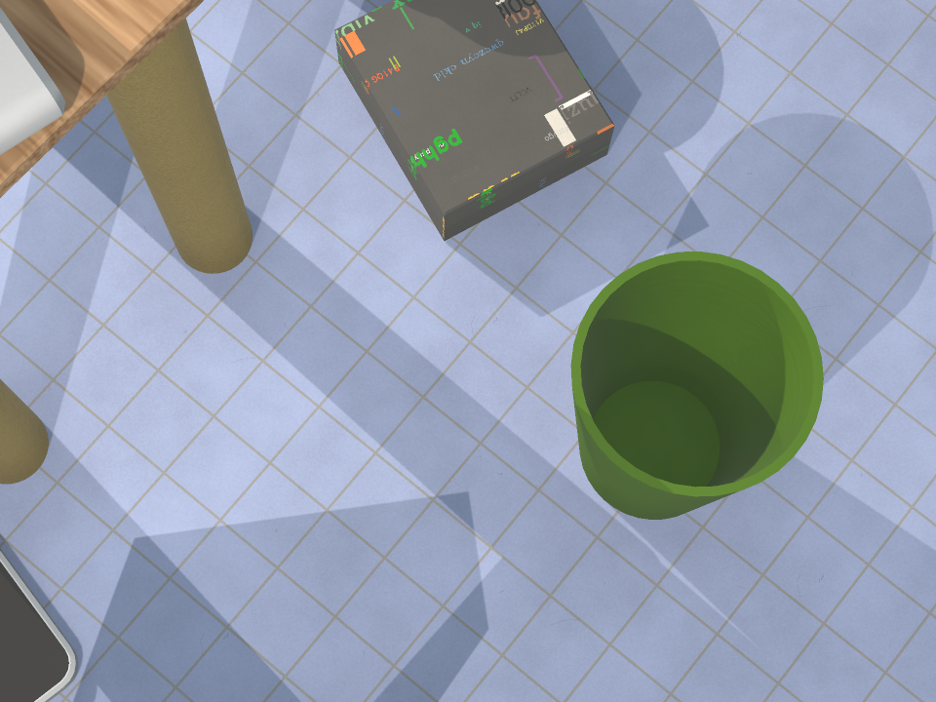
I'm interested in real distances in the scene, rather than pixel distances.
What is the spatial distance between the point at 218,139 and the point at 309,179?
109 millimetres

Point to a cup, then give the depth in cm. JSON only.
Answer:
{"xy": [691, 383], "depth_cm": 63.4}

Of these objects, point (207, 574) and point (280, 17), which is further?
point (280, 17)

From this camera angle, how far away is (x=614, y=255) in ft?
2.161

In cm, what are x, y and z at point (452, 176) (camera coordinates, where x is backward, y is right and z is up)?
(-63.2, -0.6, 6.4)

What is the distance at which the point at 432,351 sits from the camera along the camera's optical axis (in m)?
0.648

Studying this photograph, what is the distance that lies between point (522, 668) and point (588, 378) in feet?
0.373

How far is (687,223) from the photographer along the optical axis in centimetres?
66.2

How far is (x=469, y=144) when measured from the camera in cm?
63.6

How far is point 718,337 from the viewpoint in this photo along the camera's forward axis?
589 millimetres

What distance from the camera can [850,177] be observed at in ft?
2.193

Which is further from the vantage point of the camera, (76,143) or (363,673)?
(76,143)

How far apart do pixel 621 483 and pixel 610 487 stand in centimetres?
3.3

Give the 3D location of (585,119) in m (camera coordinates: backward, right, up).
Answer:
(-0.639, 0.043, 0.085)

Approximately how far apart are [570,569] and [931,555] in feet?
0.432

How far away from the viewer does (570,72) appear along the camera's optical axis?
0.644 meters

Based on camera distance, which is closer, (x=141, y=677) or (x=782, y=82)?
(x=141, y=677)

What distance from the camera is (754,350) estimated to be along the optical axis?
1.889 feet
